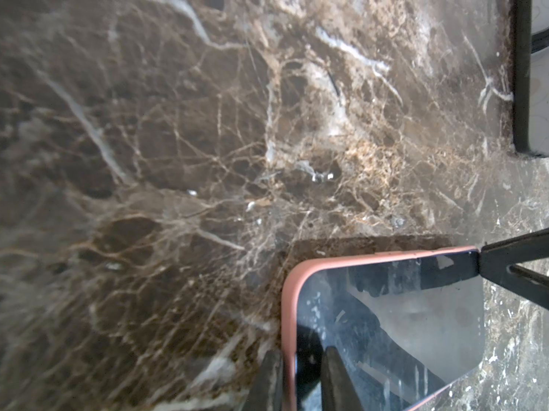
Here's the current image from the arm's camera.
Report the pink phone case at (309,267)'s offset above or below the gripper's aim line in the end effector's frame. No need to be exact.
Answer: Up 3 cm.
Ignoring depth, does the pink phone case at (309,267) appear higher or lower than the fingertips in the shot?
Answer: Higher.
